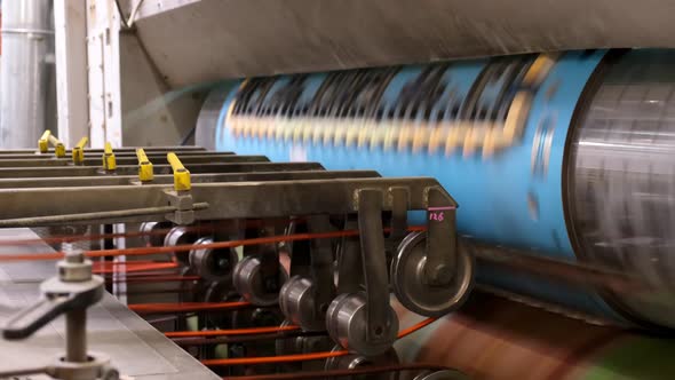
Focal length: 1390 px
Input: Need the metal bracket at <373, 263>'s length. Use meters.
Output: Approx. 0.18 metres
